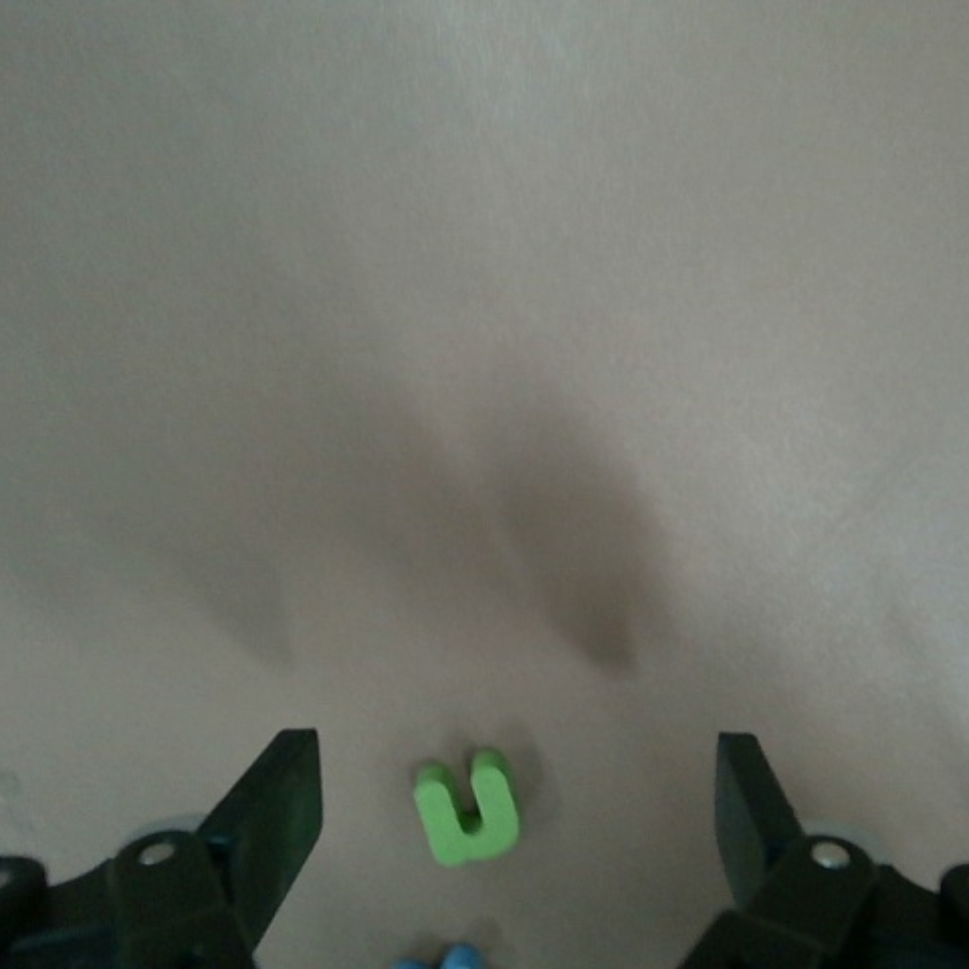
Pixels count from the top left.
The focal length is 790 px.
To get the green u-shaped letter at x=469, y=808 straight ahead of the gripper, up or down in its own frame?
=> Down.
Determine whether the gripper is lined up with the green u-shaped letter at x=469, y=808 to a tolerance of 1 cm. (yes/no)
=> No.
